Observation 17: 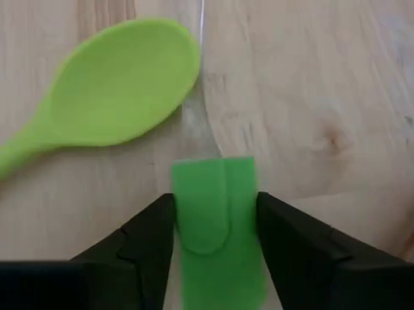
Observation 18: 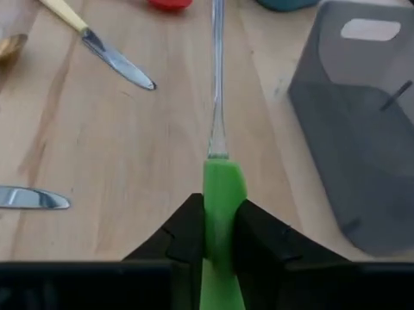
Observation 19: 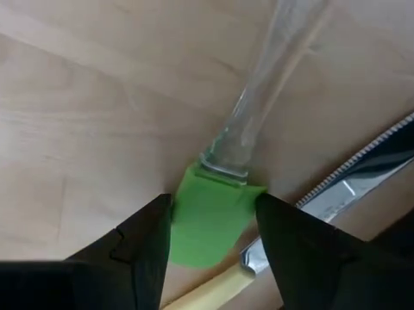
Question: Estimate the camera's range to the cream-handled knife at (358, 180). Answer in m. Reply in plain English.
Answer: In this image, the depth of the cream-handled knife at (358, 180) is roughly 0.090 meters.

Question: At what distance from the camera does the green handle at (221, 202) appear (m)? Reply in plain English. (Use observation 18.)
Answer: The distance between the lens and the green handle at (221, 202) is 0.089 meters.

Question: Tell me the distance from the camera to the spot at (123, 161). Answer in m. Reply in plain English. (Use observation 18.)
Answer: From where the picture was taken, the spot at (123, 161) is about 0.207 meters away.

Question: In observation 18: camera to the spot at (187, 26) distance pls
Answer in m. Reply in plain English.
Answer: The camera is separated from the spot at (187, 26) by 0.325 meters.

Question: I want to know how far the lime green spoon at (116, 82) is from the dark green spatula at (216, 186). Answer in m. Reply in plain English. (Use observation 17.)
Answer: The distance of the lime green spoon at (116, 82) from the dark green spatula at (216, 186) is about 0.056 meters.

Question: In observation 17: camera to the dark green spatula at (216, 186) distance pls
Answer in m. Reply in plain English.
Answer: From where the picture was taken, the dark green spatula at (216, 186) is about 0.101 meters away.

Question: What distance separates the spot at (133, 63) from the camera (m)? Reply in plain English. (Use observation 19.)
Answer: Looking through the camera, the spot at (133, 63) is about 0.072 meters away.

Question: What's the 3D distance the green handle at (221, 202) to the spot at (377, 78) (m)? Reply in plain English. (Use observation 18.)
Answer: The green handle at (221, 202) and the spot at (377, 78) sit about 0.294 meters from each other.

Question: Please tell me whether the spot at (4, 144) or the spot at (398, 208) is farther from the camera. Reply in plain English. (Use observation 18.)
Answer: Between the spot at (4, 144) and the spot at (398, 208), the more distant from the lens is the spot at (4, 144).

